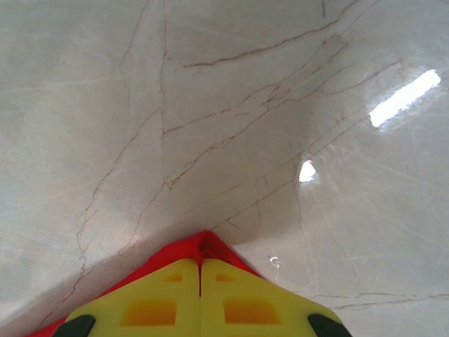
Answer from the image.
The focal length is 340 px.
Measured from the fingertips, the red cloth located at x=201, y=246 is 9 mm away.
